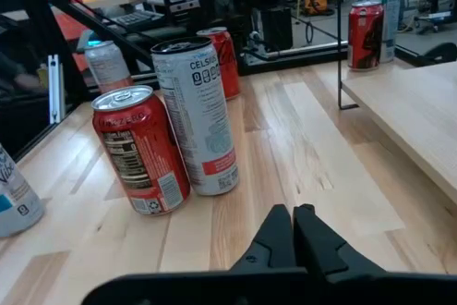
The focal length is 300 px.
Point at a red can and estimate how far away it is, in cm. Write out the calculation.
Location: (366, 15)
Opposite edges: (348, 34), (381, 36)
Size in the image = √((381 − 348)² + (36 − 34)²) = 33 px
Actual size ≈ 6.5 cm
Distance from the camera = focal length × actual size / size in the image = 300 × 6.5 / 33 = 59.1 cm
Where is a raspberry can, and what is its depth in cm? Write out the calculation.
Location: (107, 64)
Opposite edges: (91, 73), (124, 60)
Size in the image = √((124 − 91)² + (73 − 60)²) = 35 px
Actual size ≈ 6.6 cm
Distance from the camera = focal length × actual size / size in the image = 300 × 6.6 / 35 = 56.6 cm
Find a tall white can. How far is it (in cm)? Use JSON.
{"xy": [5, 208], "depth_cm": 30.6}
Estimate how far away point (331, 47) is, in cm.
74.3
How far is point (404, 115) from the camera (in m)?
0.338
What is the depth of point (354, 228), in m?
0.268
